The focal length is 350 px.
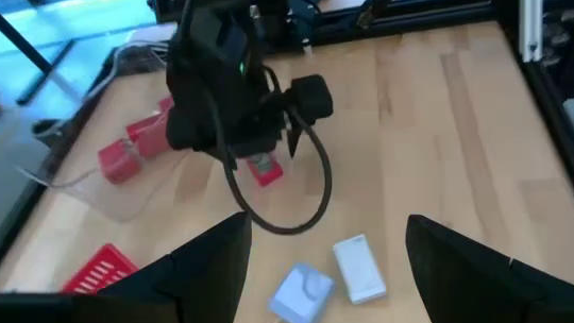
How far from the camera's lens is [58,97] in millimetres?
2536

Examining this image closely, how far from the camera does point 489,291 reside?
6.5 centimetres

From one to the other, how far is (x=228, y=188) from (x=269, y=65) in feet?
0.839

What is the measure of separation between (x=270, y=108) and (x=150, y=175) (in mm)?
277

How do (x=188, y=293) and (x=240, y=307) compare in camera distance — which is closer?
(x=188, y=293)

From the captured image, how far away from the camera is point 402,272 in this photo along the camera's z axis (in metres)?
0.340

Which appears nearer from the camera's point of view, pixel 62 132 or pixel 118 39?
pixel 62 132

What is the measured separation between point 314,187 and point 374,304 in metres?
0.156

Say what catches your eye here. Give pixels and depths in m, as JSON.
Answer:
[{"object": "white rectangle", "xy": [358, 268], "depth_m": 0.338}]

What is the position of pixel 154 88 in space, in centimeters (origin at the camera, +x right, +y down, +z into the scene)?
(-24.9, -13.7, 65.5)

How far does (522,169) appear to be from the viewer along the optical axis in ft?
1.226

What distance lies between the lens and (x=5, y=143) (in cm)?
231.8

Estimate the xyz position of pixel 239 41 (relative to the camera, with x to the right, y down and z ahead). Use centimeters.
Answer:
(-3.6, -9.2, 26.8)

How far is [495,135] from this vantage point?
1.339 ft

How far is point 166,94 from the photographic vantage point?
0.635 m

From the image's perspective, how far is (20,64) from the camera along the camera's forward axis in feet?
9.976

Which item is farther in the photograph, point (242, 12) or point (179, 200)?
point (179, 200)

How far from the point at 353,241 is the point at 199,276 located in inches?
12.21
